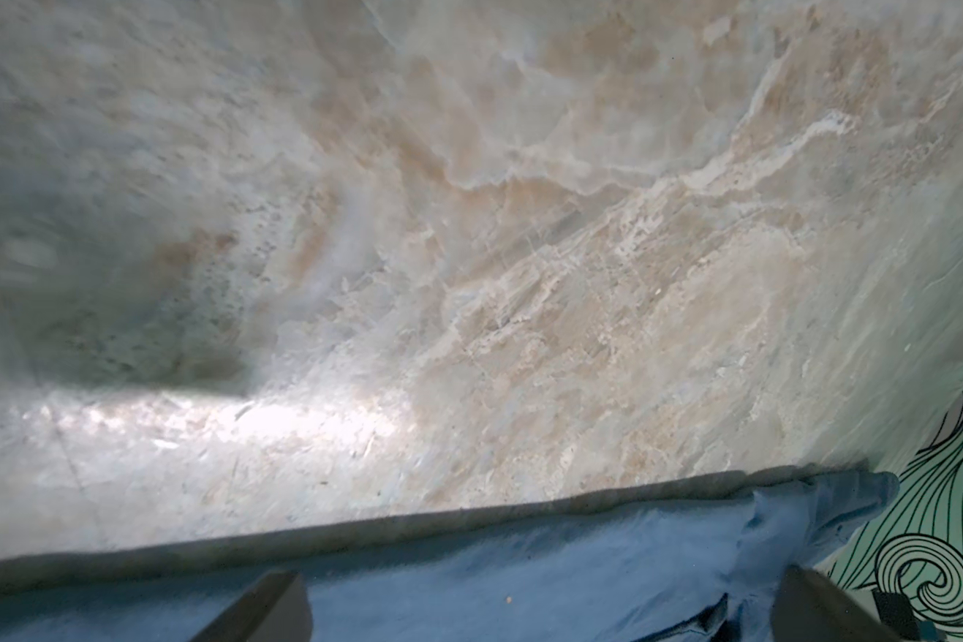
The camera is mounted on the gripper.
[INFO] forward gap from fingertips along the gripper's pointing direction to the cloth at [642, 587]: 0.116 meters
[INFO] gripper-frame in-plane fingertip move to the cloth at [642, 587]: right 0.057 meters, then down 0.163 meters
